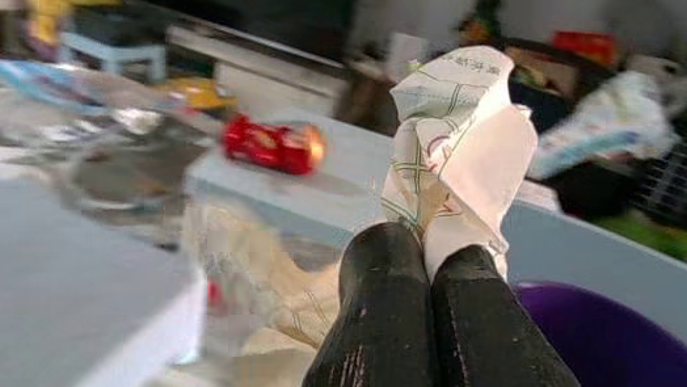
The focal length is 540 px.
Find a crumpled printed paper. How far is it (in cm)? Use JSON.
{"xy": [460, 146], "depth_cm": 10.7}
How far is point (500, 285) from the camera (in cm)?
7.9
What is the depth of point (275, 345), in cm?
10.9
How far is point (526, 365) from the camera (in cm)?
6.1
